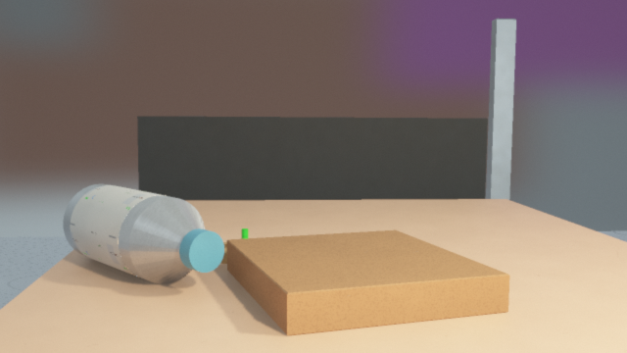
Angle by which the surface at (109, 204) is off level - 43 degrees
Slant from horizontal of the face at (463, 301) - 90 degrees
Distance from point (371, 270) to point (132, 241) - 0.178 m
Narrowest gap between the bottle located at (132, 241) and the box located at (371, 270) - 0.017 m
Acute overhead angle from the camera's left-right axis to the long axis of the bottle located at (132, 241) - 47 degrees
